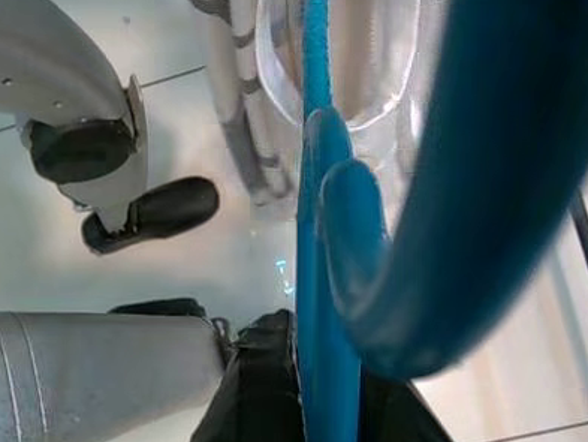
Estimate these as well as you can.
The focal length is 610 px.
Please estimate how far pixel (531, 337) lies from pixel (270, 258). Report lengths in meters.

Estimated: 0.318 m.

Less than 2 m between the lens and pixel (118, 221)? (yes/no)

Yes

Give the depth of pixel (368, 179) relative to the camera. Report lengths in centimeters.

It's about 7.5 cm away.

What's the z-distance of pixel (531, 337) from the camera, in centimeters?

Pixel (531, 337) sits about 70.8 cm away.

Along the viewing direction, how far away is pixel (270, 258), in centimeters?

About 73.3 cm.

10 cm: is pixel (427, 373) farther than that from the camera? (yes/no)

No

